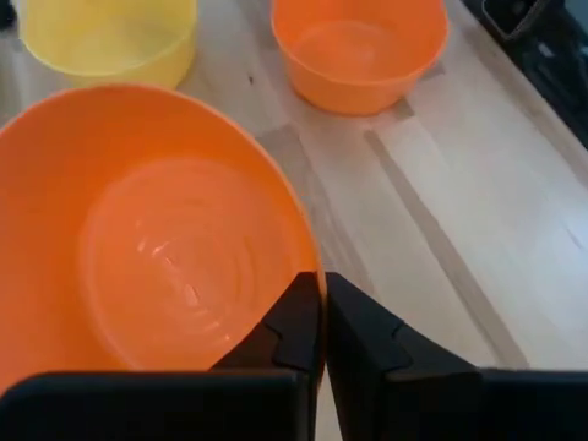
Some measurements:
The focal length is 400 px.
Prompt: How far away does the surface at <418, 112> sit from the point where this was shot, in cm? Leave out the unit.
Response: 29.3

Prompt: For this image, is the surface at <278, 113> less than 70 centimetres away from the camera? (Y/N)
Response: Y

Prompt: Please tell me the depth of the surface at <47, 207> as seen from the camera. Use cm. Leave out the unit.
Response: 13.0

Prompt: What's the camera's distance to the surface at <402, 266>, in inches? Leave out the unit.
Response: 9.6

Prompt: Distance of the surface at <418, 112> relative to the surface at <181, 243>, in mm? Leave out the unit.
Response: 222

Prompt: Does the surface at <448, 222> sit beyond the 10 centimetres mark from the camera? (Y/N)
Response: Y

